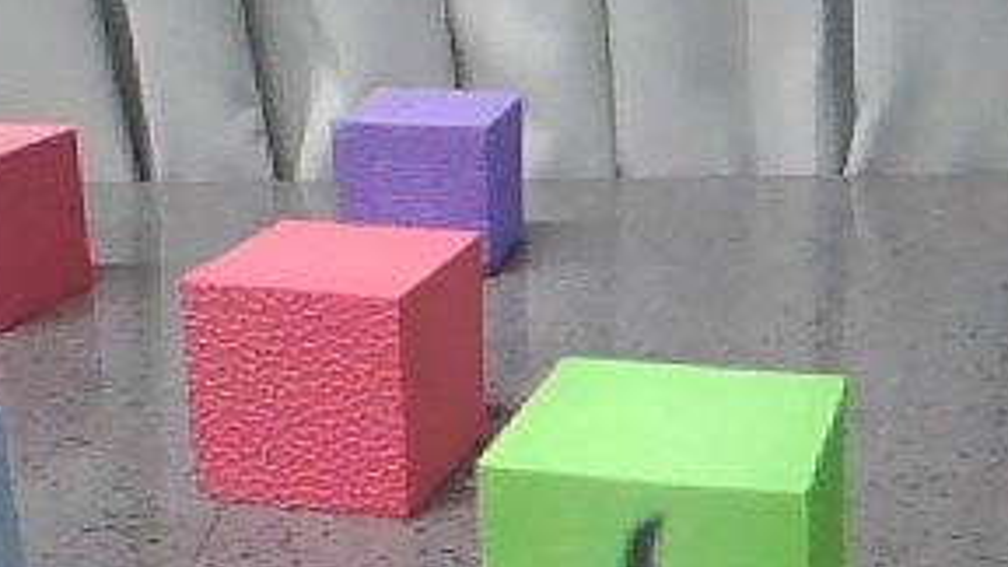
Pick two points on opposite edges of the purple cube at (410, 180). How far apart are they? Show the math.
Physical size ≈ 6.8 cm
Edges: (337, 180), (519, 180)
Size in pixels = 519 - 337 = 182 px
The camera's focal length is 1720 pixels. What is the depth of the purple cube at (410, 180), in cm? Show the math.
Distance = focal length · physical size / size in pixels = 1720 · 6.8 / 182 = 64.3 cm
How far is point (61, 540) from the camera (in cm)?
43.1
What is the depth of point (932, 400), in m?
0.508
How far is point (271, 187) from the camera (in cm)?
78.4
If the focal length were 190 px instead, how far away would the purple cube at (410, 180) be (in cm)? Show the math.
Distance = focal length · physical size / size in pixels = 190 · 6.8 / 182 = 7.1 cm
